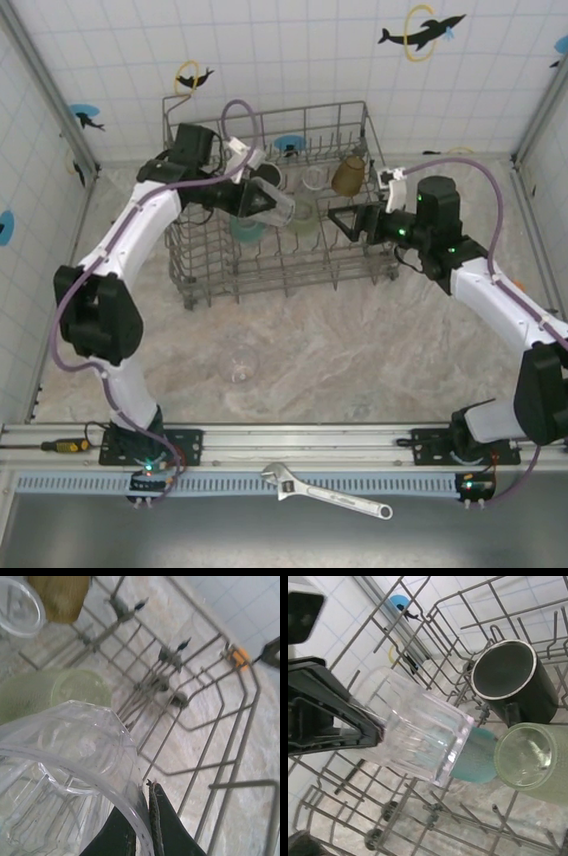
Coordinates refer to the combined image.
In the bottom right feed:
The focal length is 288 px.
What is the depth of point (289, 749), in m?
0.222
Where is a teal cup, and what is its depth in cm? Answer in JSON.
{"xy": [479, 759], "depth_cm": 36.2}
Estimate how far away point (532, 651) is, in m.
0.313
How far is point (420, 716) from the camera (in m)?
0.217
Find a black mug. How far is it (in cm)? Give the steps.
Location: (512, 678)
Edge pixels: (486, 702), (545, 670)
Size in the image = √((545 − 486)² + (702 − 670)²) = 67 px
Physical size ≈ 7.8 cm
Depth = focal length × physical size ÷ size in the image = 288 × 7.8 ÷ 67 = 33.5 cm
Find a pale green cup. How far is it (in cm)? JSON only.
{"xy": [556, 762], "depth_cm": 22.6}
